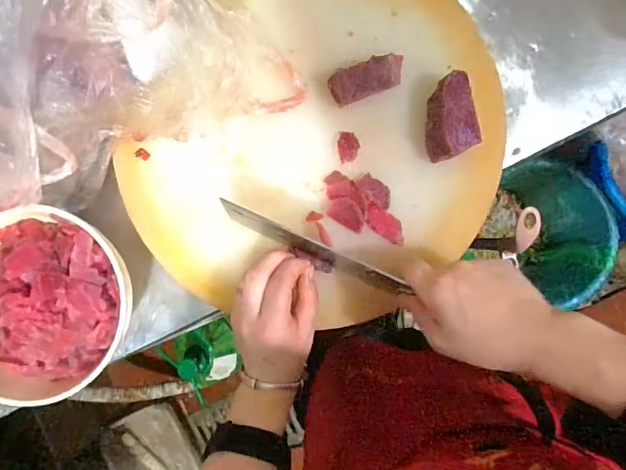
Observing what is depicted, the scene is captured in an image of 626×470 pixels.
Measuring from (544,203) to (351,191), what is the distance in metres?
0.777

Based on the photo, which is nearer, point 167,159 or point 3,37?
point 3,37

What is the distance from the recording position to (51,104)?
0.331 m

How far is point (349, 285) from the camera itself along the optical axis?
0.406 meters

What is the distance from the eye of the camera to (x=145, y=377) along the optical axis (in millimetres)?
1075

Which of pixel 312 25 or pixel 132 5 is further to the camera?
pixel 312 25

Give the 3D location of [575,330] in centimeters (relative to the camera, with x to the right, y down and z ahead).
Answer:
(17.5, 6.4, 28.7)

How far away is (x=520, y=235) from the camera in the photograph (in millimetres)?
495

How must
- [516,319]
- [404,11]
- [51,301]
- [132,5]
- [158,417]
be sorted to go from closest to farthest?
1. [516,319]
2. [132,5]
3. [51,301]
4. [404,11]
5. [158,417]

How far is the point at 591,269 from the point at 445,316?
2.611 feet

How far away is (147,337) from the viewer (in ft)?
1.439

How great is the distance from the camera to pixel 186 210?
407mm

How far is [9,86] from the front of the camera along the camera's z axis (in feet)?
1.014

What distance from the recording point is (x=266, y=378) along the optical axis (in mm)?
367

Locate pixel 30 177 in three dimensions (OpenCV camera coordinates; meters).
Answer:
(-0.214, -0.043, 0.327)

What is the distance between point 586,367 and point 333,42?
1.070 feet

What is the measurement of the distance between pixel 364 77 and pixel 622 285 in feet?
3.763

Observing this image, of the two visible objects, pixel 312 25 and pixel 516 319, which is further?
pixel 312 25

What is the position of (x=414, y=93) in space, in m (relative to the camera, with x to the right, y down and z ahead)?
(0.092, -0.128, 0.391)

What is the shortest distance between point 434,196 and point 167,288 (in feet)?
0.915

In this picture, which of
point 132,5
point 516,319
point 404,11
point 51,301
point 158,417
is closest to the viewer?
point 516,319

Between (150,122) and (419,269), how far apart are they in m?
0.257

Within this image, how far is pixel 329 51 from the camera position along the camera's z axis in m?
0.398
